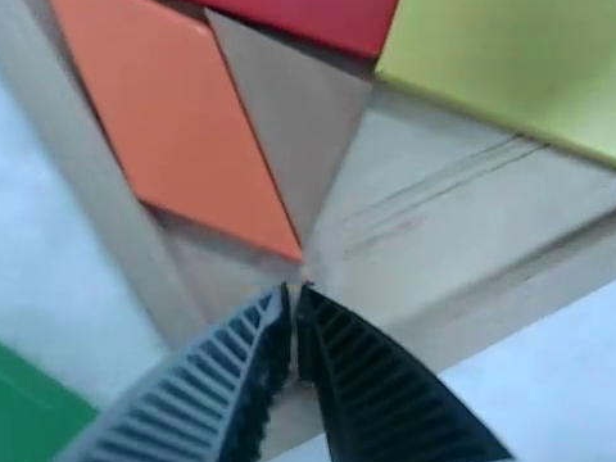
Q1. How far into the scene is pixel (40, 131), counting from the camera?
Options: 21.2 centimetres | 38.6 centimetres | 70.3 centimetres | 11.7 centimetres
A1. 11.7 centimetres

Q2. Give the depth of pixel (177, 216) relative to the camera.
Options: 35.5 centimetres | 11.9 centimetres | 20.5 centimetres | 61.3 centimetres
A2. 11.9 centimetres

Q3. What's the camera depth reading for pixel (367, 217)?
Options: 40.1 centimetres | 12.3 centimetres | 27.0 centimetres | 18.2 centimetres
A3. 12.3 centimetres

